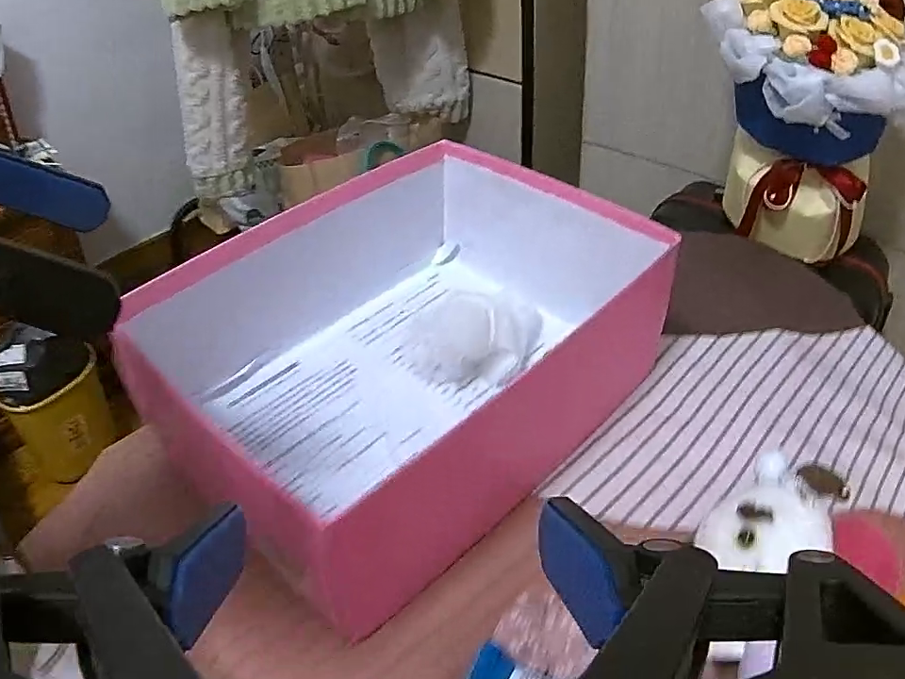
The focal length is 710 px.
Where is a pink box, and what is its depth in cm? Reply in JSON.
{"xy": [283, 325], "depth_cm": 48.2}
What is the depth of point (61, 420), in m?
1.174
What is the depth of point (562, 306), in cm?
49.7
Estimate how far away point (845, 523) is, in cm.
31.5
